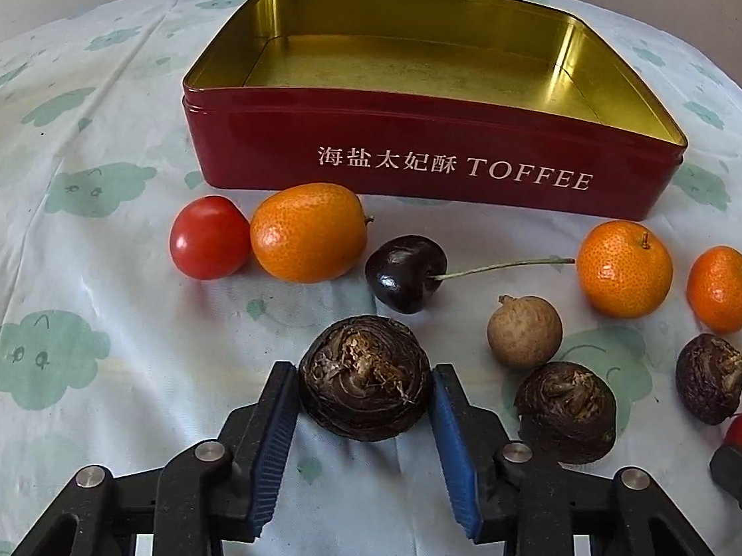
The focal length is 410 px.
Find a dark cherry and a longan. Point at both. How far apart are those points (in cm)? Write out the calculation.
Dark cherry: pixel (404, 274), depth ~ 13.1 cm
Longan: pixel (523, 331), depth ~ 11.9 cm
Gap in the image plane ~ 4.1 cm
Depth gap = 13.1 - 11.9 = 1.2 cm
Straight-line distance = sqrt(gap in the image plane**2 + depth gap**2) = sqrt(4.1**2 + 1.2**2) = 4.3 cm
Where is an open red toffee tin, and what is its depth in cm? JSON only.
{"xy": [426, 149], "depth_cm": 15.6}
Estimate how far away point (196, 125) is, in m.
0.151
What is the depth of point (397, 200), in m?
0.177
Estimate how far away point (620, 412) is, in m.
0.123
